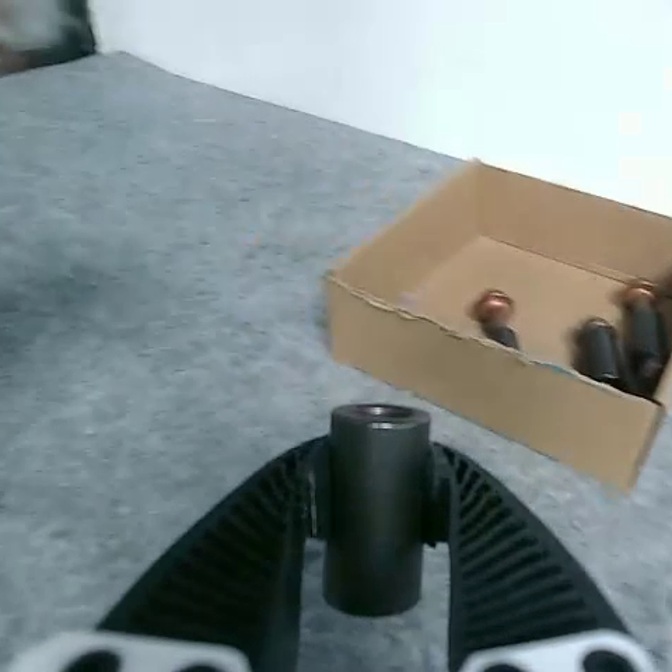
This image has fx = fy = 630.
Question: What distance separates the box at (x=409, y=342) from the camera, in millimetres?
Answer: Roughly 275 millimeters from the viewpoint.

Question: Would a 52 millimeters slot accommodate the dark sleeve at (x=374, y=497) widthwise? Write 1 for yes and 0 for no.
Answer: 1

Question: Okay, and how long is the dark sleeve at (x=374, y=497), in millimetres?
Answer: I'd put the dark sleeve at (x=374, y=497) at 39 millimeters.

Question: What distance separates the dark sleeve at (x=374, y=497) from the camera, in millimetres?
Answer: Somewhere near 115 millimeters.

